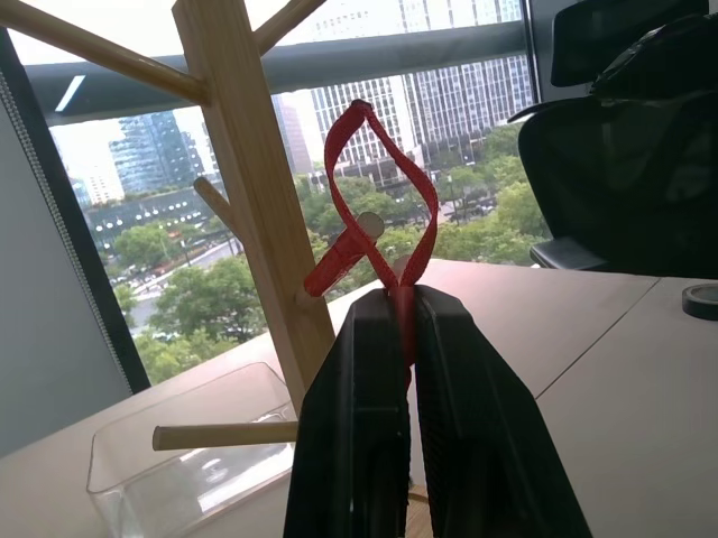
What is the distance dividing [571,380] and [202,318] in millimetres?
706

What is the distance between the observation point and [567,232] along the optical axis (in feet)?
3.116

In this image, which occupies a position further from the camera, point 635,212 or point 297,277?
point 635,212

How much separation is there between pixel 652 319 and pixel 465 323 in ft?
1.514

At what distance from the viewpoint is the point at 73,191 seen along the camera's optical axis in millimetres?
724

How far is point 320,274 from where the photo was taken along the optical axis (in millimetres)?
158

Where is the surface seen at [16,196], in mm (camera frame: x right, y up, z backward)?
(-485, 105, -616)

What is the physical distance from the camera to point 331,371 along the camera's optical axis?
0.228 ft

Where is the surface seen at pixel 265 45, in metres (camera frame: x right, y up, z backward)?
(-0.037, 0.089, -0.173)

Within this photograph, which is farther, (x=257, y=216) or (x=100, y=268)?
(x=100, y=268)

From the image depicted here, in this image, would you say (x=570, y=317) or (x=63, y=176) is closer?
(x=570, y=317)

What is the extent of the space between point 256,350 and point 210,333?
0.949 ft

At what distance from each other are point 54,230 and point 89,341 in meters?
0.174

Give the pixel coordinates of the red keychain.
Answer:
(375,201)

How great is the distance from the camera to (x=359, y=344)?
0.072 meters

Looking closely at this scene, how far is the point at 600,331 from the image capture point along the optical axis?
1.477ft

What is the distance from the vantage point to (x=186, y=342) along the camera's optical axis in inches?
34.01

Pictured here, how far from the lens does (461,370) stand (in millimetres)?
68
